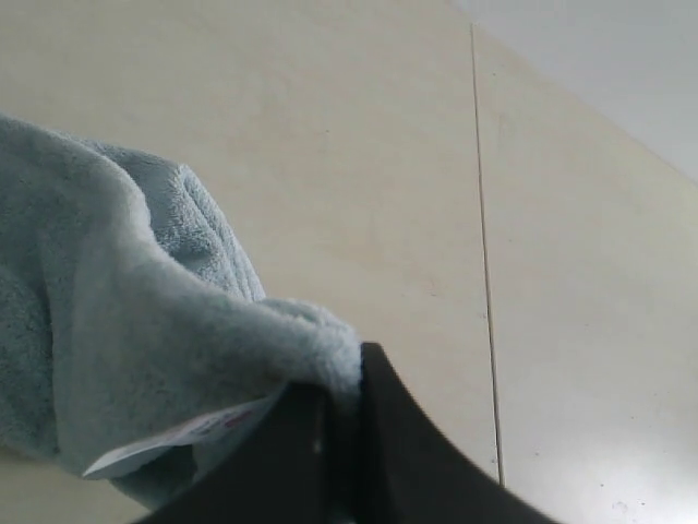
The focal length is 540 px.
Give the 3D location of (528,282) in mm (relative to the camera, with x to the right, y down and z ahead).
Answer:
(181, 43, 538)

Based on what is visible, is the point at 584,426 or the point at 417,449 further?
the point at 584,426

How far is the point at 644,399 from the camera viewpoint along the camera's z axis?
1.886 feet

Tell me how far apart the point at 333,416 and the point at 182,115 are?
0.324m

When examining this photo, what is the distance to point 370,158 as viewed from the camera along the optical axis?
47.4 centimetres

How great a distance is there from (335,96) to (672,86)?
21.45 inches

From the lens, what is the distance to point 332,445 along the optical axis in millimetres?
101

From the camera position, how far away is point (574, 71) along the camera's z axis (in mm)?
744

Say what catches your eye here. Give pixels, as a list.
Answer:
- white label (180, 436)

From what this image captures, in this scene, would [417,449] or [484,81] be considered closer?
[417,449]

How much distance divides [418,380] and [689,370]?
441mm

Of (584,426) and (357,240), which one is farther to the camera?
(584,426)

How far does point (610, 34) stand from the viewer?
0.689 metres

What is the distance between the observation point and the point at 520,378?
476 mm

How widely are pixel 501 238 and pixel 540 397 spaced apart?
0.154 metres

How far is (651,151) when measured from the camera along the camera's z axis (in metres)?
0.861

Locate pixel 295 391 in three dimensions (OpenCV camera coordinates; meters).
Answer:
(-0.009, 0.026, 0.094)

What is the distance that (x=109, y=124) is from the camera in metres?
0.343
